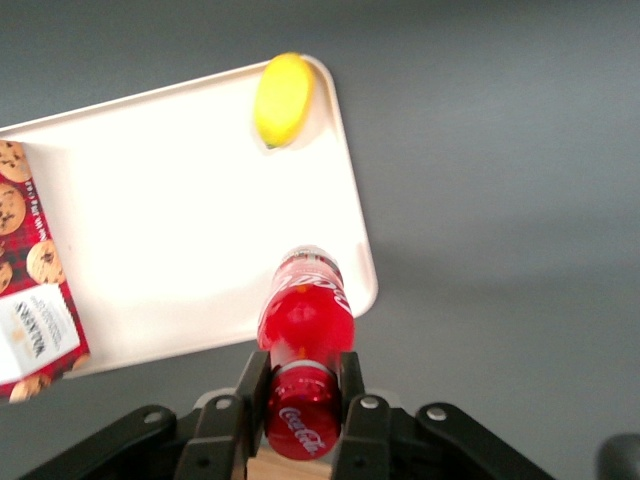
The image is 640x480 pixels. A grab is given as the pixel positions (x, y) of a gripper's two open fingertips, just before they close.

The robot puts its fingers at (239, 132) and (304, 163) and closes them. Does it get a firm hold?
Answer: No

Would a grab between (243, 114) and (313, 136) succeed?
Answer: Yes

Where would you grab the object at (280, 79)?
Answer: [[249, 94], [321, 116]]

